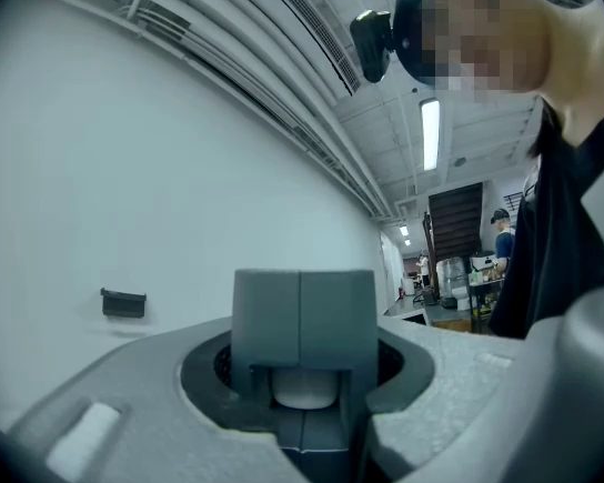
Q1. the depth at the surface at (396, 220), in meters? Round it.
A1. 3.89 m.

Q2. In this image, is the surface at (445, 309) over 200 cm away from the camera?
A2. Yes.

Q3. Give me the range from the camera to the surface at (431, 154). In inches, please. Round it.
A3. 61 in.

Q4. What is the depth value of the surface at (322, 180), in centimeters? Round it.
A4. 197 cm.

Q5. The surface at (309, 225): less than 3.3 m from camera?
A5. Yes.

